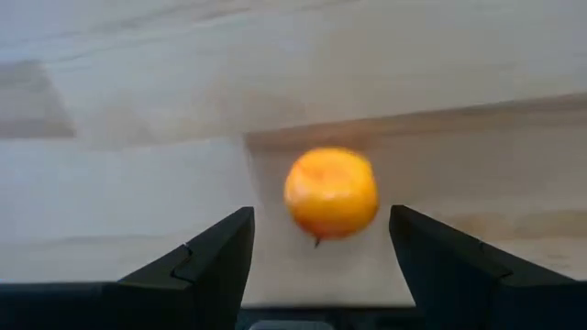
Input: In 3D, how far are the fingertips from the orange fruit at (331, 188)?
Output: 1.9 centimeters
